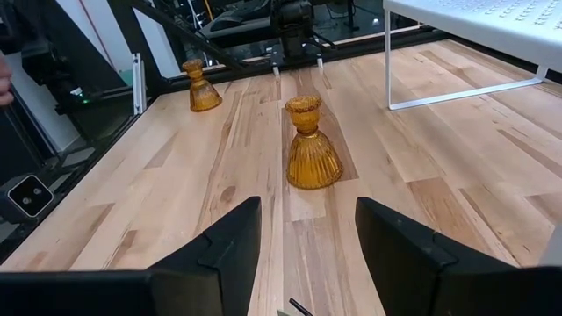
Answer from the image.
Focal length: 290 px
Need depth of the surface at (33, 267) from the camera. Tell me briefly.
300 mm, roughly.
How far away from the viewer does the surface at (363, 268) sit? Tell me briefly.
Its depth is about 230 mm.
When you look at this photo, can you tell me which of the two, the surface at (61, 181) or the surface at (71, 109), is positioned farther away from the camera that took it? Tell me briefly.
I think the surface at (71, 109).
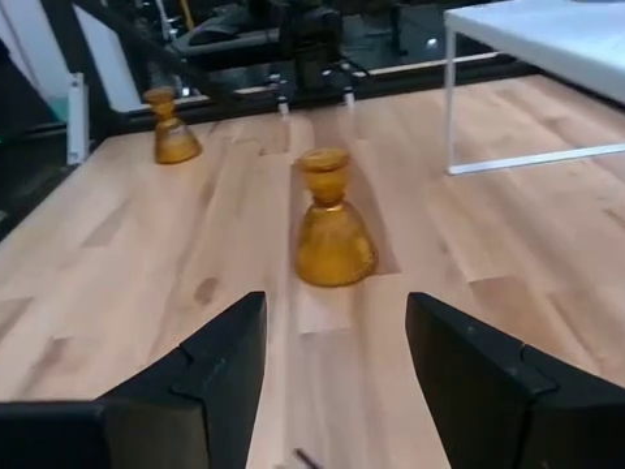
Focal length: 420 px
Need depth of the surface at (513, 434) from the camera. Tell me briefly.
63 mm, roughly.
How far away from the viewer does the surface at (206, 278) sit? Tell me briefly.
Its depth is about 351 mm.
When you look at this photo, can you tell me which of the two, the surface at (429, 272) or the surface at (511, 391), is positioned farther away from the camera that took it? Tell me briefly.
I think the surface at (429, 272).
